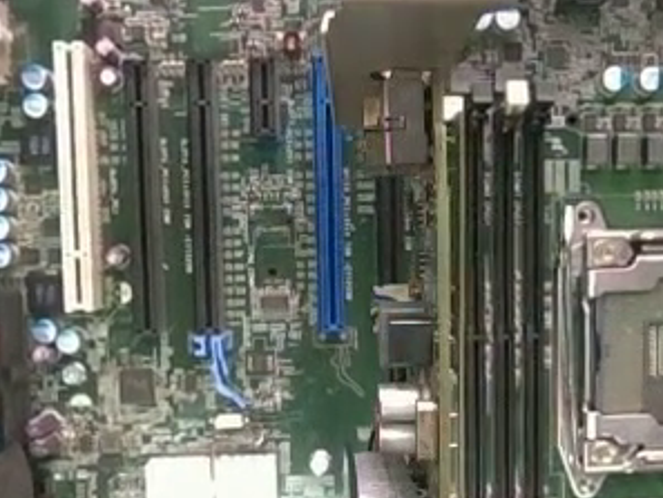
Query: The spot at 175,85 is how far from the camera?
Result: 29.8 cm
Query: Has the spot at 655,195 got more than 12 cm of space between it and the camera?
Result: yep
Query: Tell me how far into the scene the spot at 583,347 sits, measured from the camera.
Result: 29.6 cm
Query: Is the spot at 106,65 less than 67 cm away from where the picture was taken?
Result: yep
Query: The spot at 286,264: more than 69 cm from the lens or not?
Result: nope
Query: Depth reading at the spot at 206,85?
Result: 29.2 cm
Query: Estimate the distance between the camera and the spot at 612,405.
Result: 29.9 cm
